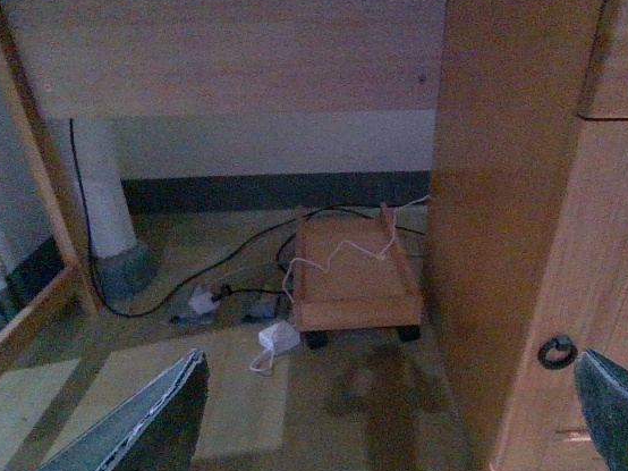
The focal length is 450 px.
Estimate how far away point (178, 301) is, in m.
1.049
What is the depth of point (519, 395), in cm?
50.9
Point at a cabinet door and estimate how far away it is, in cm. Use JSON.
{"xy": [622, 272], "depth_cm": 42.3}
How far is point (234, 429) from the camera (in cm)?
74.8
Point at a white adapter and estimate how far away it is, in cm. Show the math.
Position in the image: (279, 338)
Edges: (258, 334), (279, 355)
Size in pixels = √((279 − 258)² + (355 − 334)²) = 30 px
Actual size ≈ 5.9 cm
Distance = focal length × actual size ÷ size in pixels = 450 × 5.9 ÷ 30 = 88.5 cm
